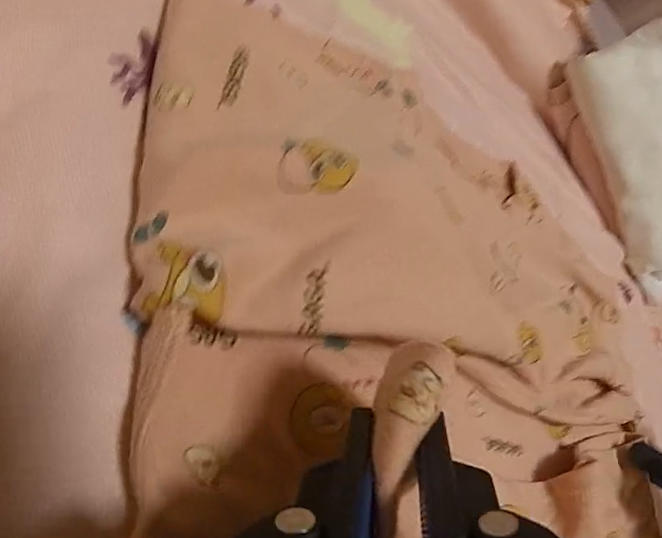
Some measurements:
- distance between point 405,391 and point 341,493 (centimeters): 3.6
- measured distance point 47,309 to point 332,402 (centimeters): 8.9
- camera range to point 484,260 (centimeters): 25.6
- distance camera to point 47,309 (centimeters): 11.3
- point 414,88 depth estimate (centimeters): 28.5
